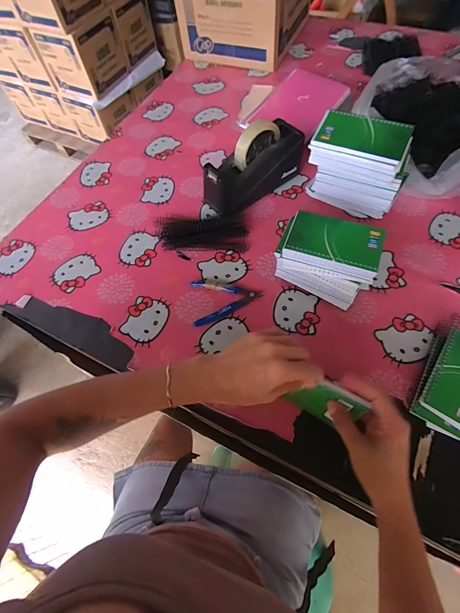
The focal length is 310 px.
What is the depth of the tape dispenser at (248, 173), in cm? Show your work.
Endpoints: (209, 206), (296, 128)
Real span: about 22.3 cm
Apparent span = sqrt((296 - 209)^2 + (206 - 128)^2) = 117 px
Distance from the camera = focal length * real span / apparent span = 310 * 22.3 / 117 = 59.1 cm
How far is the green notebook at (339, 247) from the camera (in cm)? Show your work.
Endpoints: (284, 233), (380, 258)
Real span: about 14.4 cm
Apparent span = sqrt((380 - 284)^2 + (258 - 233)^2) = 99 px
Distance from the camera = focal length * real span / apparent span = 310 * 14.4 / 99 = 45.1 cm
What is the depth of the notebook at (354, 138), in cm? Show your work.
Endpoints: (317, 128), (406, 149)
Real span: about 14.0 cm
Apparent span = sqrt((406 - 317)^2 + (149 - 128)^2) = 91 px
Distance from the camera = focal length * real span / apparent span = 310 * 14.0 / 91 = 47.7 cm
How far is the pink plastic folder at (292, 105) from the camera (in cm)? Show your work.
Endpoints: (246, 123), (350, 89)
Real span: about 26.0 cm
Apparent span = sqrt((350 - 246)^2 + (123 - 89)^2) = 109 px
Distance from the camera = focal length * real span / apparent span = 310 * 26.0 / 109 = 73.9 cm
